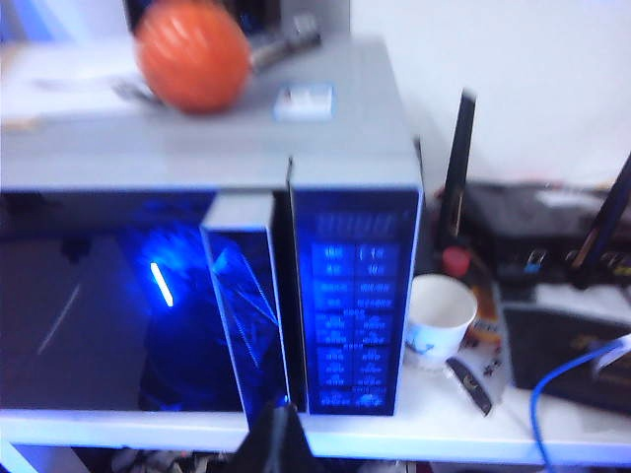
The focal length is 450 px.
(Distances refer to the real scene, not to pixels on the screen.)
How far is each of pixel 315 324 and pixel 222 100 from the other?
173 millimetres

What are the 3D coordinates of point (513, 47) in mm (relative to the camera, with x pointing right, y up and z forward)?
(264, 257, 619)

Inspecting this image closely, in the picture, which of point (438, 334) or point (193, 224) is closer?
point (193, 224)

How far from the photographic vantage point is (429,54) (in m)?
0.629

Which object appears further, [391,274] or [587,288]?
[587,288]

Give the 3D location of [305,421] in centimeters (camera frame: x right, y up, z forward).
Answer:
(-1.5, -17.4, 41.9)

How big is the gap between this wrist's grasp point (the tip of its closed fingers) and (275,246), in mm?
162

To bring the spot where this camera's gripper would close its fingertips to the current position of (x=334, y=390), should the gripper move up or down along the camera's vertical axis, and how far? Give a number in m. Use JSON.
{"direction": "down", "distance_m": 0.092}

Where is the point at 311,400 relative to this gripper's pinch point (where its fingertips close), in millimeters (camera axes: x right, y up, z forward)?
(0, -102, 283)

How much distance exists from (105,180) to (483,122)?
0.581 metres

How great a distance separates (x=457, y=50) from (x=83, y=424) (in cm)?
63.5

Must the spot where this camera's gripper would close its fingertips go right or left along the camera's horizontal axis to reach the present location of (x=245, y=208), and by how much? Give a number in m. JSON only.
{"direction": "left", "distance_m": 0.033}

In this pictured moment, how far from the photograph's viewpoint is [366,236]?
27.5 centimetres

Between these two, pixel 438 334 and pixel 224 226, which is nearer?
pixel 224 226

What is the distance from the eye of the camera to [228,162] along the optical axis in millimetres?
276

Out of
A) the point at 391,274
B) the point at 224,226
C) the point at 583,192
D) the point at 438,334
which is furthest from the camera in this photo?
the point at 583,192

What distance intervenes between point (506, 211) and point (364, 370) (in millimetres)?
305

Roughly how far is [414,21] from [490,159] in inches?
9.89

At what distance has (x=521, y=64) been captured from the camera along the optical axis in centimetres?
63.3

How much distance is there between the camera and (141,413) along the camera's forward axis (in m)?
0.434

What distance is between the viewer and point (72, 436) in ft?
1.467

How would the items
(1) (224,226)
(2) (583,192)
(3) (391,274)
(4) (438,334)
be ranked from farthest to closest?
(2) (583,192), (4) (438,334), (3) (391,274), (1) (224,226)

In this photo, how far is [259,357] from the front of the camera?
30.3cm

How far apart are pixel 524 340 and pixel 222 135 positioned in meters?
0.349

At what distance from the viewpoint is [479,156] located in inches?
28.42

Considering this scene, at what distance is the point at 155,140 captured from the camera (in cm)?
30.0

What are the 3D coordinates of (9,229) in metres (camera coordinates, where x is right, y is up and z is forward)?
(-0.199, 0.004, 0.287)
